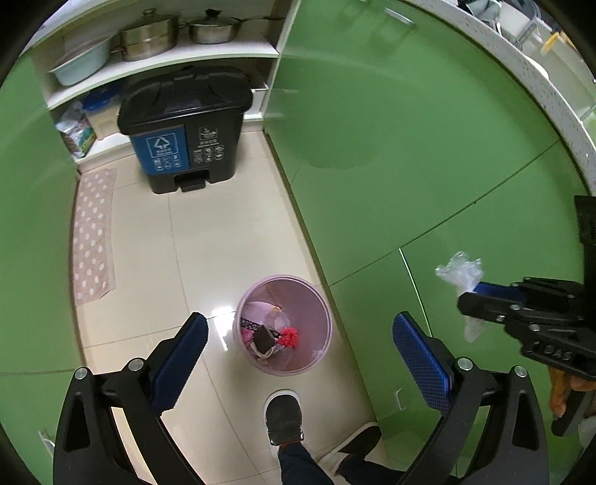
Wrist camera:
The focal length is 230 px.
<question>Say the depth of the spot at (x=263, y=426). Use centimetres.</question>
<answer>58.2</answer>
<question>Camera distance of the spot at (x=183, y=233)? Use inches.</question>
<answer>28.8</answer>
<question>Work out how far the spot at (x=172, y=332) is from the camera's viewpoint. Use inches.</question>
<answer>24.1</answer>
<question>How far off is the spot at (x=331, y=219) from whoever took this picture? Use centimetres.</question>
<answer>63.2</answer>
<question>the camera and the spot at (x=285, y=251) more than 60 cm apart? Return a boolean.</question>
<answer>true</answer>
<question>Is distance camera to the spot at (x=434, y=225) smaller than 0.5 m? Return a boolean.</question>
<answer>true</answer>
